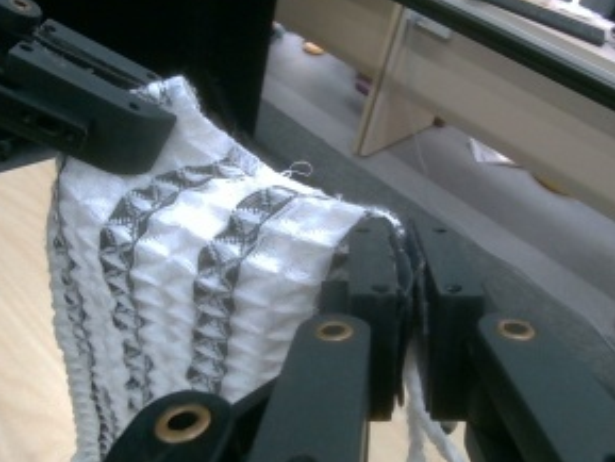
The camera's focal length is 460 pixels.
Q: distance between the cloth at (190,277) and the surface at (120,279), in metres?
0.019 m
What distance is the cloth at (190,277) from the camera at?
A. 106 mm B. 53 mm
A. 106 mm
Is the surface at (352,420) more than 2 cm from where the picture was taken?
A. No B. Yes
B. Yes
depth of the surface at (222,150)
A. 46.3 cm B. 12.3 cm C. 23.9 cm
B. 12.3 cm
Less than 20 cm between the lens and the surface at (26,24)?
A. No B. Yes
B. Yes
